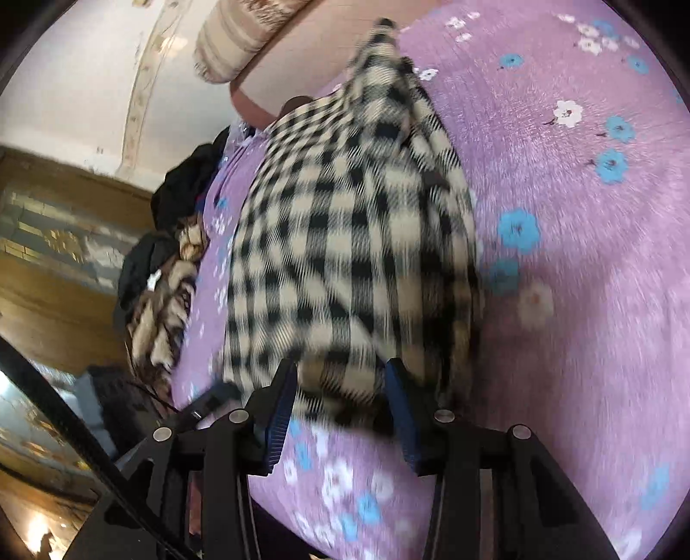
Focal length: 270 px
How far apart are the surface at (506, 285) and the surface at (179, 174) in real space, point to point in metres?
1.02 metres
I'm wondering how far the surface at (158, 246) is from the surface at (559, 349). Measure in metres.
0.80 metres
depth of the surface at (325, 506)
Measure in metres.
0.12 metres
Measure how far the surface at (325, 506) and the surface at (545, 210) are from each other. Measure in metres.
0.19 metres
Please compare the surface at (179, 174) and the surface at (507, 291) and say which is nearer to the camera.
the surface at (507, 291)
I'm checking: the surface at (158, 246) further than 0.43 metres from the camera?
yep
